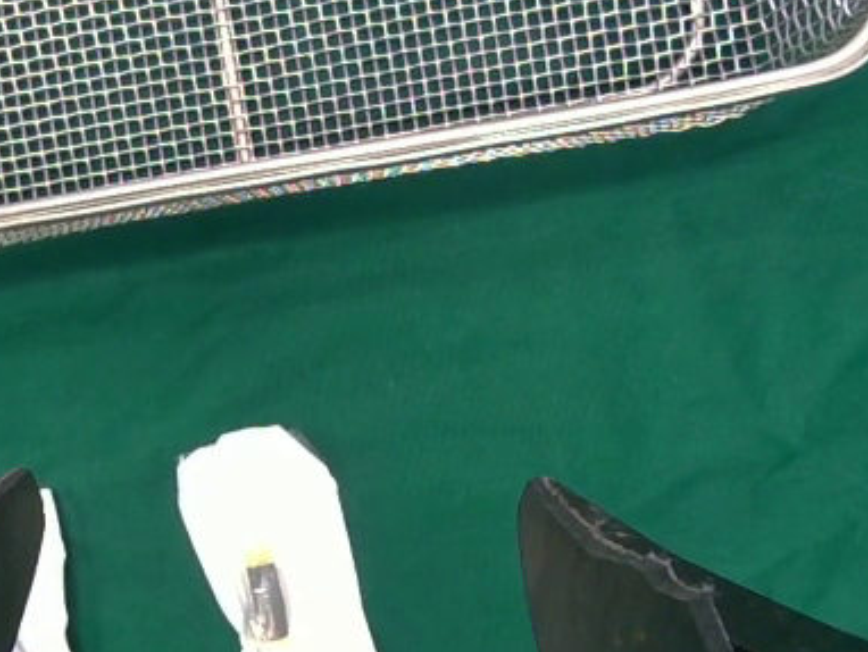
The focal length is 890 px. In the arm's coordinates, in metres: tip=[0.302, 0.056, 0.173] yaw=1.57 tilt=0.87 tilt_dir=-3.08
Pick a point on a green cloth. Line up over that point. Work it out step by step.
Green cloth: at (760, 328)
Going straight down, the gripper lands at: (329, 438)
Gap right in the image ≈ 0.145 m
Gap up in the image ≈ 0.038 m
Image right, in the arm's axes = (cos(yaw), sin(yaw)) = (cos(1.57), sin(1.57)) = (0.001, 1.000)
Image up, in the arm's axes = (-sin(yaw), cos(yaw)) = (-1.000, 0.001)
Move = gap right * image right + gap up * image up = 0.145 * (0.001, 1.000) + 0.038 * (-1.000, 0.001) = (-0.038, 0.145) m
Goal = tip + move = (0.302, 0.056) + (-0.038, 0.145) = (0.264, 0.201) m
Length of the move = sqrt((-0.038)^2 + 0.145^2) = 0.150 m
Lined up before moving (within 0.02 m)? 0.150 >= 0.02, so no
